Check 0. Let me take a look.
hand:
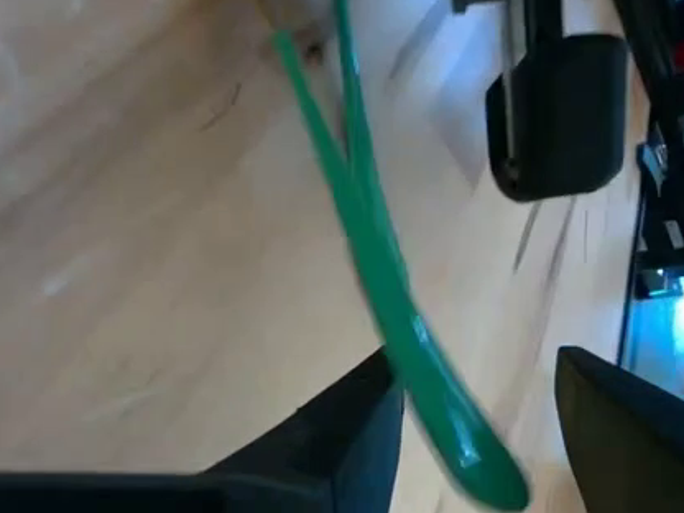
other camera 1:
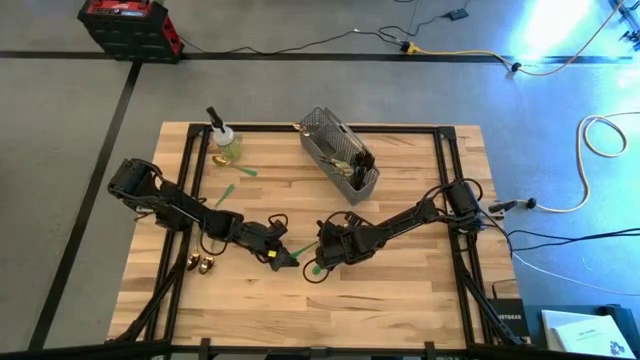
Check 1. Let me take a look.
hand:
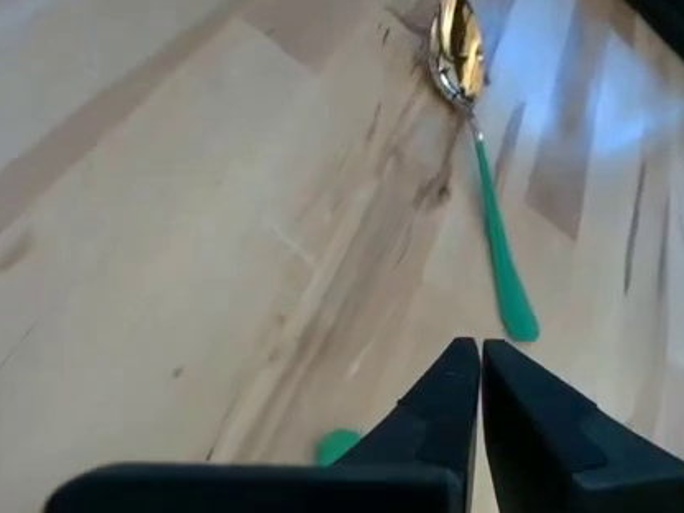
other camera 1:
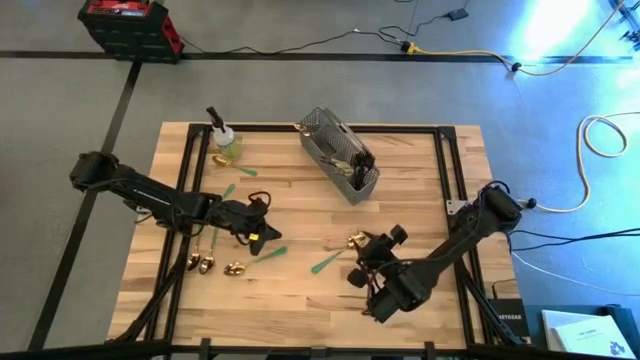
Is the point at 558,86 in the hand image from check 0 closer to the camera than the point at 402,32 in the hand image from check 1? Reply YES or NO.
YES

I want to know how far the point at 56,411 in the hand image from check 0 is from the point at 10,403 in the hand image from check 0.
8mm

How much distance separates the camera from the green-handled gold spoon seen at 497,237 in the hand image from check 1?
275mm

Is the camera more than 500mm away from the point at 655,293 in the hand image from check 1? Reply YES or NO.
NO

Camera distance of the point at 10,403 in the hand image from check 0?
110mm

